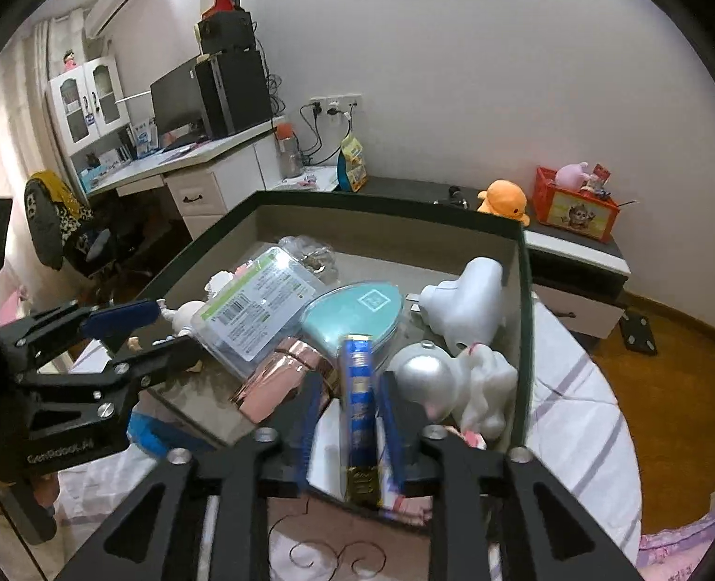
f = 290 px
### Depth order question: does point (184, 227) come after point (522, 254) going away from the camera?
yep

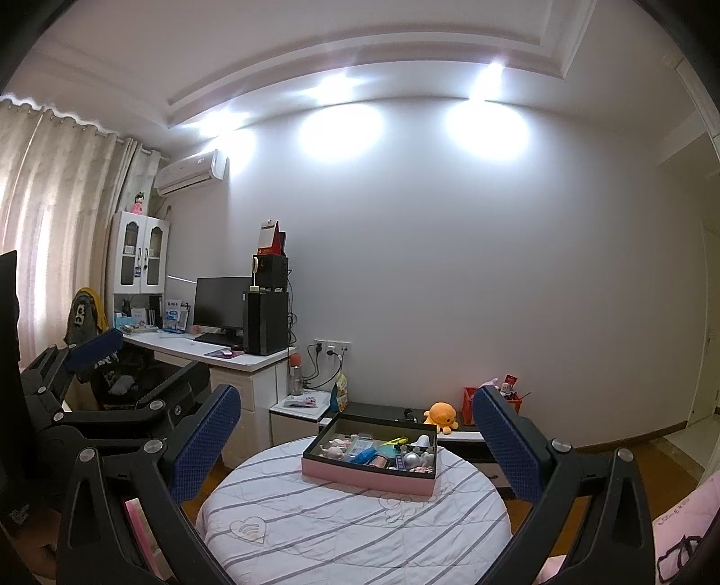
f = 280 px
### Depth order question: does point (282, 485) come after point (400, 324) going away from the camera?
nope

